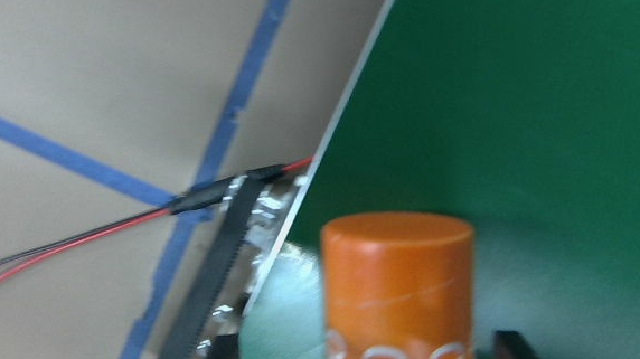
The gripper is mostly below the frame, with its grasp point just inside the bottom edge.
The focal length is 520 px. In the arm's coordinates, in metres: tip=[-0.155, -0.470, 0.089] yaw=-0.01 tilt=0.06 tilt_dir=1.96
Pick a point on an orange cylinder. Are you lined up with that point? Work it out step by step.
Orange cylinder: pixel (398, 266)
Where the gripper would land: (363, 353)
Gap right in the picture ~ 0.010 m
Gap up in the picture ~ 0.031 m
Picture right, in the arm's axes = (cos(yaw), sin(yaw)) = (cos(-0.01), sin(-0.01)) = (1.000, -0.010)
Picture up, in the arm's axes = (-sin(yaw), cos(yaw)) = (0.010, 1.000)
Move = gap right * picture right + gap up * picture up = 0.010 * (1.000, -0.010) + 0.031 * (0.010, 1.000) = (0.010, 0.031) m
New position = tip + move = (-0.155, -0.470) + (0.010, 0.031) = (-0.145, -0.439) m
Length of the move = sqrt(0.010**2 + 0.031**2) = 0.033 m
Lined up (within 0.02 m)? 0.033 >= 0.02, so no
